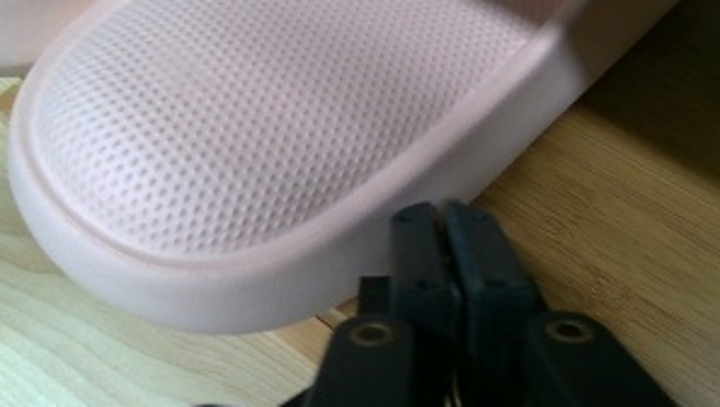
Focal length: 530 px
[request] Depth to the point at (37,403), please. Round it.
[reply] About 0.29 m from the camera.
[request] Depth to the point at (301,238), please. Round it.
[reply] About 0.11 m from the camera.
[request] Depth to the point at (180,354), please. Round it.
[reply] About 0.30 m from the camera.
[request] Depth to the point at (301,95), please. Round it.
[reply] About 0.14 m from the camera.
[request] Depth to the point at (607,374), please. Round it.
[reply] About 0.06 m from the camera.
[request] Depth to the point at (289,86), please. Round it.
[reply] About 0.14 m from the camera.
